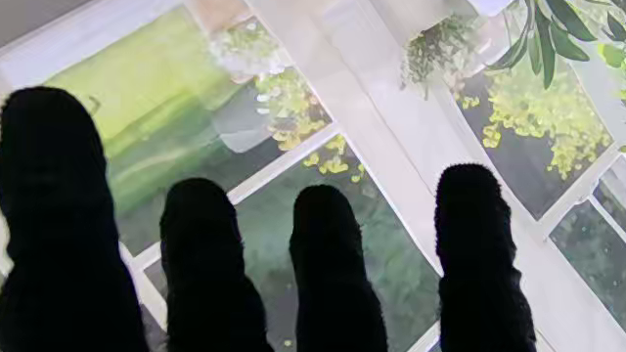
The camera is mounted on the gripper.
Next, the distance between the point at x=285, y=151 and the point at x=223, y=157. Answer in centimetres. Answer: approximately 5.7 centimetres
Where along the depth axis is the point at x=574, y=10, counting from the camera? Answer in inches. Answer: approximately 24.8 inches
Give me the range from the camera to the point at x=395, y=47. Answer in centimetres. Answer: approximately 54.0 centimetres
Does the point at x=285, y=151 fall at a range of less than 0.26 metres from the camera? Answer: no
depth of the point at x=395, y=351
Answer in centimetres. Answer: approximately 49.3 centimetres
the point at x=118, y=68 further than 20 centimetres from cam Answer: yes
